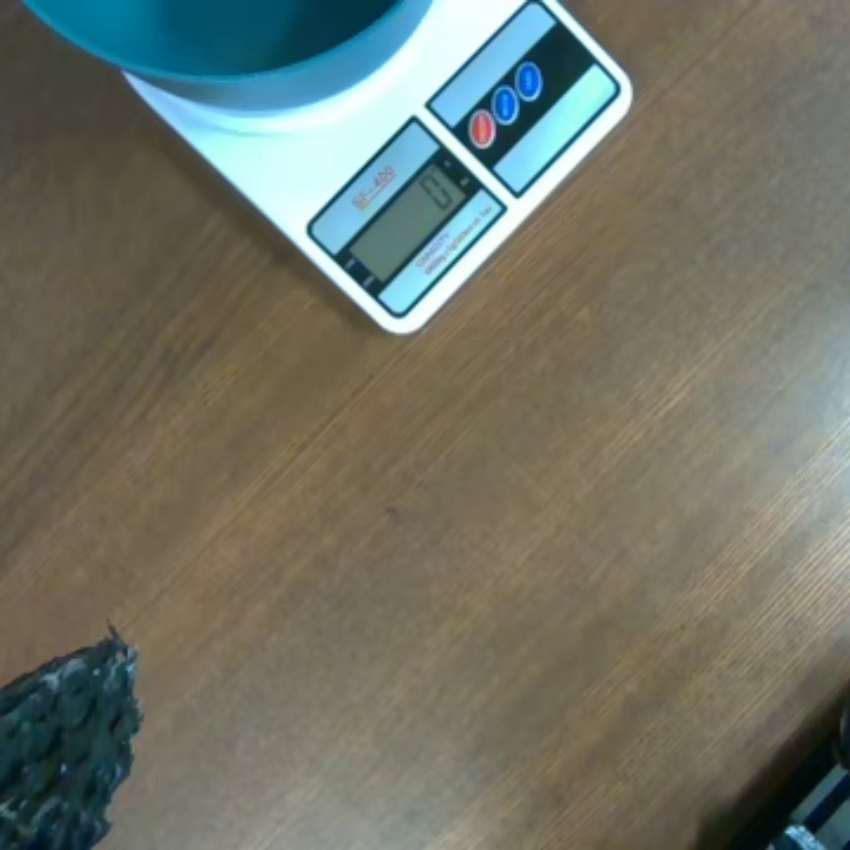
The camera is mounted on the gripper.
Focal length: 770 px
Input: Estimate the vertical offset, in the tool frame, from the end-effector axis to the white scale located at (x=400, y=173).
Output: You'd move 25 mm up.
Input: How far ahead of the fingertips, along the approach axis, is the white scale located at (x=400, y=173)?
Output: 268 mm along the approach axis.
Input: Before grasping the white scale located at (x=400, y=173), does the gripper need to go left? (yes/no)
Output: Yes
